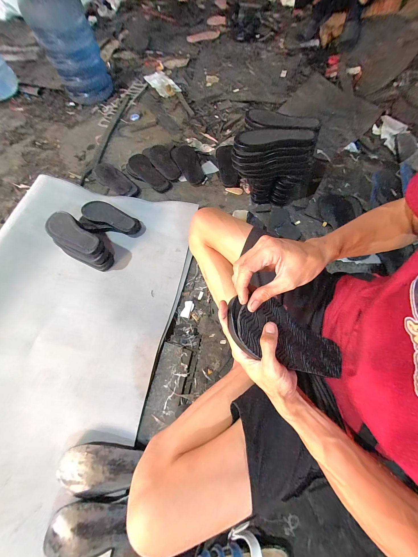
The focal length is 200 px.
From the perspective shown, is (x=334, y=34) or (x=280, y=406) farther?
(x=334, y=34)

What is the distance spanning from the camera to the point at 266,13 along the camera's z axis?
1451 mm

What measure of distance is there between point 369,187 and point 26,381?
1.286 meters

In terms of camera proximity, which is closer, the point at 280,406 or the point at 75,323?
the point at 280,406

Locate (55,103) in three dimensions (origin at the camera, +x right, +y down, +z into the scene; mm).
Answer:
(-937, -1065, 1197)

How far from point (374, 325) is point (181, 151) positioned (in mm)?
990

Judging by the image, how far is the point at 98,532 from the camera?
416 millimetres

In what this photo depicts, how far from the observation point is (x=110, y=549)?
40.9 centimetres

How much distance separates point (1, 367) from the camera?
0.578 meters

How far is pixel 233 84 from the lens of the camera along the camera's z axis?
1.122 metres

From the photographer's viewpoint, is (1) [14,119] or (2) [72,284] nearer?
(2) [72,284]

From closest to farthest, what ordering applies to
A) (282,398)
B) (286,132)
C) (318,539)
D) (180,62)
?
(282,398)
(318,539)
(286,132)
(180,62)

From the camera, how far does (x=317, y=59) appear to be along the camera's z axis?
1.063 metres

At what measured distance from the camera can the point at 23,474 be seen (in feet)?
1.588

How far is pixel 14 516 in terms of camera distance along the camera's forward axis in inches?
17.84

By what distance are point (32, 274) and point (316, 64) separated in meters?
1.719

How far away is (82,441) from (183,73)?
185.1 cm

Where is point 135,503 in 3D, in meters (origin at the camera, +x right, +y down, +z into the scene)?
(-0.103, 0.317, 0.276)

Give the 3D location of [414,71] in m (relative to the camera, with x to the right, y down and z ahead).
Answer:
(0.987, -0.993, 0.943)

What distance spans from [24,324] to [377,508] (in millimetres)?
899

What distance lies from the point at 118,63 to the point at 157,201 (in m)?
1.281

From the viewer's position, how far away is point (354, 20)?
998mm

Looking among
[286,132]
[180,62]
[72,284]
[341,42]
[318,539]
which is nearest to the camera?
[318,539]
